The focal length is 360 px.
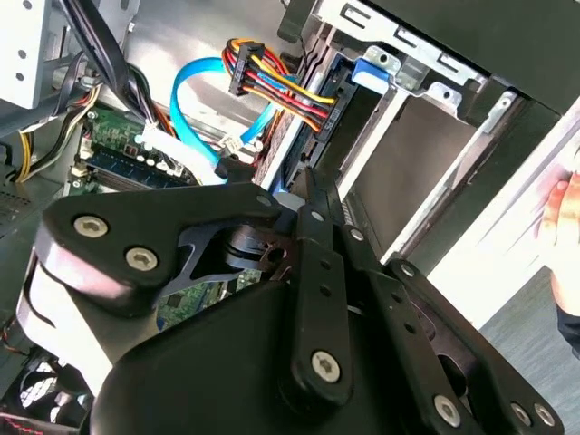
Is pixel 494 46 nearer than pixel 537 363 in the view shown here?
Yes

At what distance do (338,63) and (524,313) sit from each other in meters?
1.825

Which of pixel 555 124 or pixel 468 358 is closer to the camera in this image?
pixel 468 358

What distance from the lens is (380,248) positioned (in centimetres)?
26.2

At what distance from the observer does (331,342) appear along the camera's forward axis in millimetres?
70

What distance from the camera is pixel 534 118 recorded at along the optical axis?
6.32 inches

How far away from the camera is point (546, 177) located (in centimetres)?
37.1

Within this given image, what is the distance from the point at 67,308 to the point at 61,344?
0.013 m

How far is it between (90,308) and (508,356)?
211.6 cm

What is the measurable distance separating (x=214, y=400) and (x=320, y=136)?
0.477ft

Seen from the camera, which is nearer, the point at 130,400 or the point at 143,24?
the point at 130,400

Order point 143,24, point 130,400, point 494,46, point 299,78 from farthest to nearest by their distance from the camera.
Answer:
point 143,24 > point 299,78 > point 494,46 > point 130,400

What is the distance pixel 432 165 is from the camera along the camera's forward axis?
232 mm

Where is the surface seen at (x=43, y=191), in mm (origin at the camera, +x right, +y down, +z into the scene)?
(-231, -22, 333)

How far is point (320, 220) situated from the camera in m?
0.121

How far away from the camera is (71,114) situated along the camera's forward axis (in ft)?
0.998

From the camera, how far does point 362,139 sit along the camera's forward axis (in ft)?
0.612

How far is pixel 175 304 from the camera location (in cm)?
42.3

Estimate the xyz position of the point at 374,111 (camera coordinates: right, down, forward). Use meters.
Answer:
(0.043, -0.052, 0.179)

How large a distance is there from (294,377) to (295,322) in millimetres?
13

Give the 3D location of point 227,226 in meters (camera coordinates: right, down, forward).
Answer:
(-0.017, 0.003, 0.101)

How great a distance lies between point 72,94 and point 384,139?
0.259 m

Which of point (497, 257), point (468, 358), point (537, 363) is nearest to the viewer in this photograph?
point (468, 358)
